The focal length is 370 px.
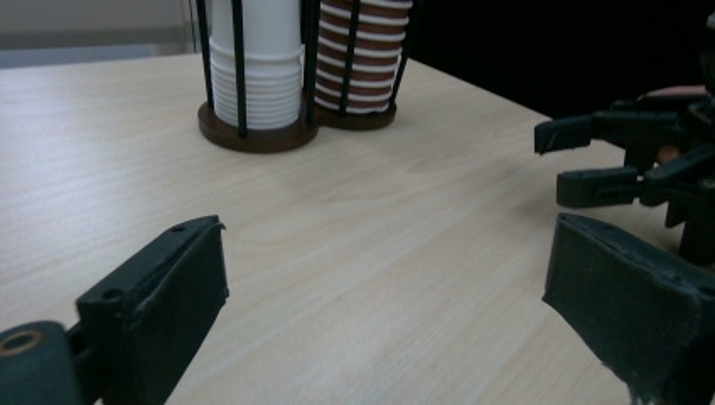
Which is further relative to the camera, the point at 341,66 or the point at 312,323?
the point at 341,66

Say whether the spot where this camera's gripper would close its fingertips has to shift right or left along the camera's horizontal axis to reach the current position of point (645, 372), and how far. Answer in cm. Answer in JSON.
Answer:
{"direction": "right", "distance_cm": 4.0}

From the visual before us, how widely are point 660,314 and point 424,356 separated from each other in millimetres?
131

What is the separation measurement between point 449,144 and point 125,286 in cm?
34.4

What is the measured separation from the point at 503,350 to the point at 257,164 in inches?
8.35

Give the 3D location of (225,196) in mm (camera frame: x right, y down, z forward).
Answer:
(-91, -4, 251)

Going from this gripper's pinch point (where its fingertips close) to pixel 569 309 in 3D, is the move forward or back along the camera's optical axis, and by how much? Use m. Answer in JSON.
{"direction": "back", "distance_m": 0.032}

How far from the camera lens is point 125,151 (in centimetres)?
27.6

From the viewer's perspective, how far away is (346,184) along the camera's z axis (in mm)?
286

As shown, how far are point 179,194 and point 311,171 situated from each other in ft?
0.319

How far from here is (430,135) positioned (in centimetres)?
38.0

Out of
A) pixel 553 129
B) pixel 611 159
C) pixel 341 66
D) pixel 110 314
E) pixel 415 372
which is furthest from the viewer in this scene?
pixel 611 159

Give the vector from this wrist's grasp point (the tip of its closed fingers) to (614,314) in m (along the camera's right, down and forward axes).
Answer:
(0.040, 0.014, -0.044)

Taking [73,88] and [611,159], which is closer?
[73,88]

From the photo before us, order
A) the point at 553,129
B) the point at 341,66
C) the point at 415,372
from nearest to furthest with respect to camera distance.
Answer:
the point at 415,372
the point at 553,129
the point at 341,66

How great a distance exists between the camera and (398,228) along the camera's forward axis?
25.3cm

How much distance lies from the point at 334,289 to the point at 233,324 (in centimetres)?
5.5

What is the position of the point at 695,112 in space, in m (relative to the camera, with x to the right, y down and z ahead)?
(0.220, -0.059, 0.236)

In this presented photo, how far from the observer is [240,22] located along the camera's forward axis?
244 mm

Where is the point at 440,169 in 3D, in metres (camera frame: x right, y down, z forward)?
(0.074, -0.030, 0.326)

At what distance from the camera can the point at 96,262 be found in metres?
0.192

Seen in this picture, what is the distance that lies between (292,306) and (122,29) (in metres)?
1.567

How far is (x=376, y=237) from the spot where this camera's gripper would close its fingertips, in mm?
130

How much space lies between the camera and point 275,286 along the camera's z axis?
0.650 feet

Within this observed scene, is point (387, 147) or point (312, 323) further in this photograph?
point (387, 147)

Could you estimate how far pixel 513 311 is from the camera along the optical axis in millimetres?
210

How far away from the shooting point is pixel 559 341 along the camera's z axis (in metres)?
0.197
